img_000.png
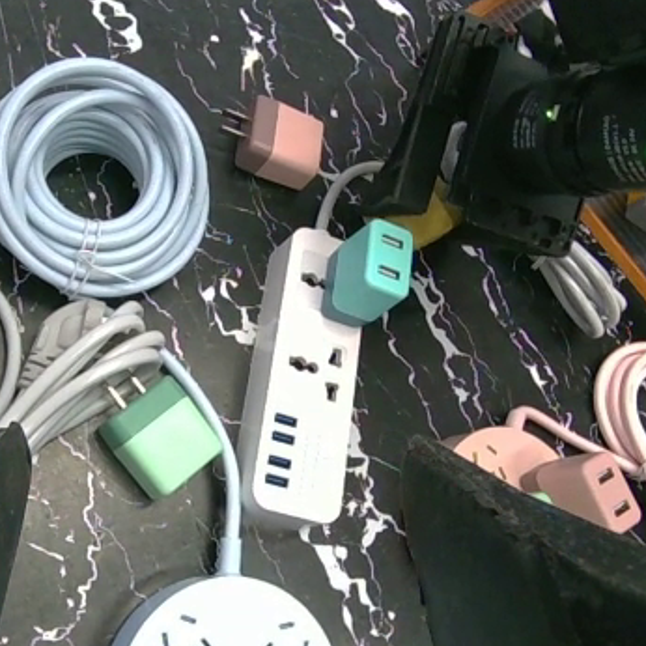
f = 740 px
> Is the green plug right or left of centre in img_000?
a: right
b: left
b
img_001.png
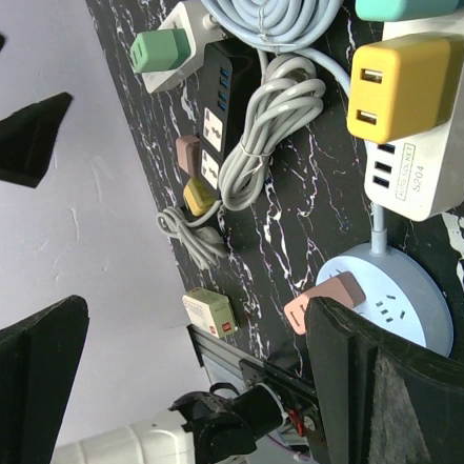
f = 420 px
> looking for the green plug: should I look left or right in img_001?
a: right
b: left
b
